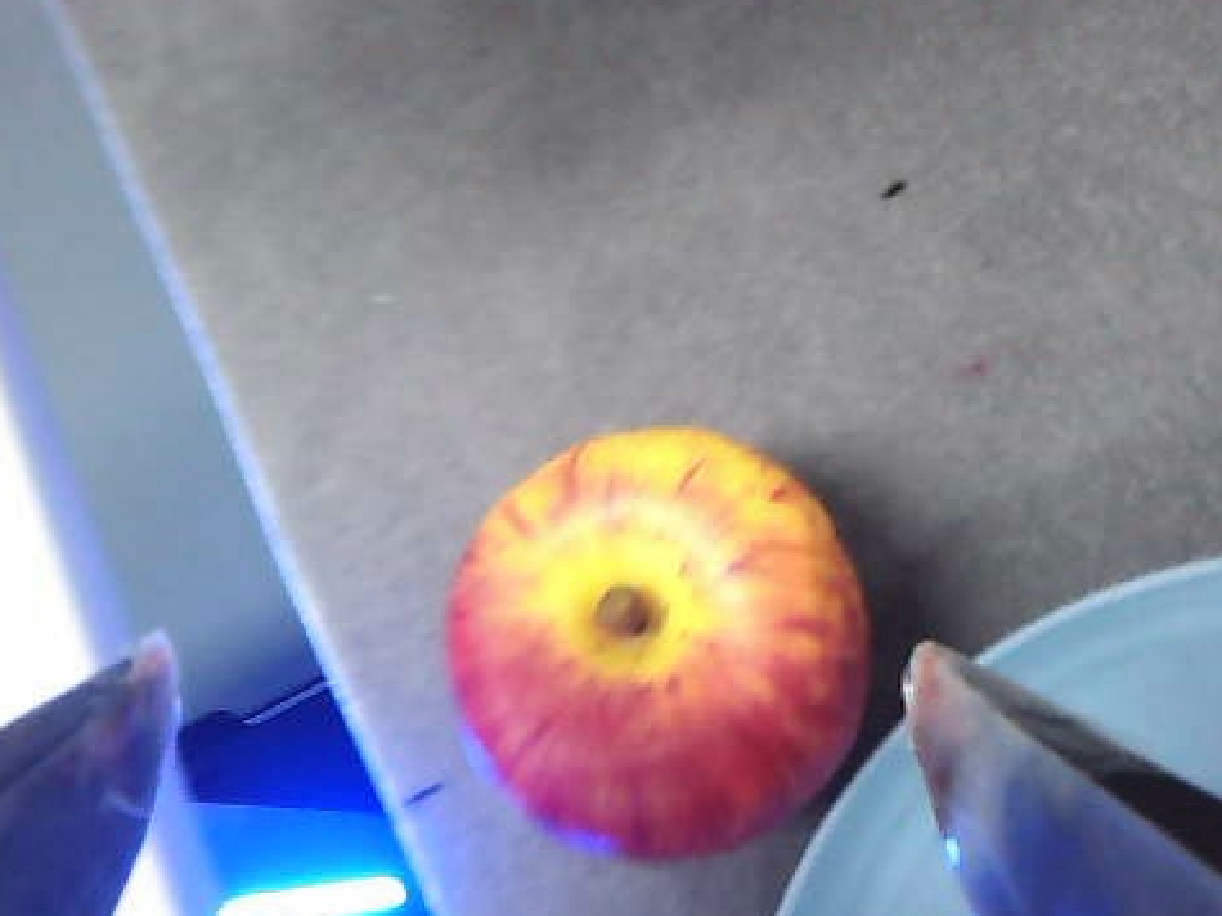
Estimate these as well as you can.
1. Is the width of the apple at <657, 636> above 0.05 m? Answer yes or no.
Yes.
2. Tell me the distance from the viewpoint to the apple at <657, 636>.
7.0 in.
